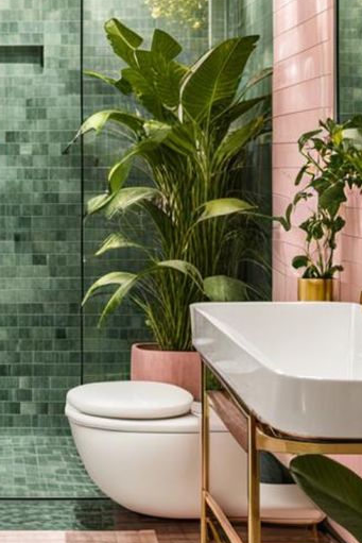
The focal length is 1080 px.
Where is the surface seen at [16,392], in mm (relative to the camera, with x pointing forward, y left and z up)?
(4591, 689, -503)

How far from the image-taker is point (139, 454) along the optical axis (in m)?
3.32

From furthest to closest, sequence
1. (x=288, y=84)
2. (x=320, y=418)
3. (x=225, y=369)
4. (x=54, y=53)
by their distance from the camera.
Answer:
(x=54, y=53)
(x=288, y=84)
(x=225, y=369)
(x=320, y=418)

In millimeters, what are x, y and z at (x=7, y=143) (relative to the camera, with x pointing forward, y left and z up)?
(4538, 732, 539)

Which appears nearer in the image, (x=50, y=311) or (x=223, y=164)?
(x=223, y=164)

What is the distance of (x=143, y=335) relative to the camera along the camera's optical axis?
14.2ft

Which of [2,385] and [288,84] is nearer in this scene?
[288,84]

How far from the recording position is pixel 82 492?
391cm

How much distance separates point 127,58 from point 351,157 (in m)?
1.31

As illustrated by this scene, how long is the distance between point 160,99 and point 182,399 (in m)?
1.05

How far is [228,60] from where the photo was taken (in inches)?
140

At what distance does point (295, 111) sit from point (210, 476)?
1.17m

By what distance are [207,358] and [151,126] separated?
1.35m

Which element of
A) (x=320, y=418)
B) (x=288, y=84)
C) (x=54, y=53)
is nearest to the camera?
(x=320, y=418)

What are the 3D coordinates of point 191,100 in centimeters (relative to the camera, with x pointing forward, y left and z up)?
(365, -4, 58)

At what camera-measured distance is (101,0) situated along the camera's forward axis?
400cm

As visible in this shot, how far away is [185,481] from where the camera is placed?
132 inches

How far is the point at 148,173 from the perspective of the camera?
13.3 feet

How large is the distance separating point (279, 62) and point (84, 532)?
167 cm

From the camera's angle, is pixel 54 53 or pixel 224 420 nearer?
pixel 224 420

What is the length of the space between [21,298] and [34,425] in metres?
0.53

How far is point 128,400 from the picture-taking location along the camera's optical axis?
11.2 feet

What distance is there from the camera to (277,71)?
3680 millimetres
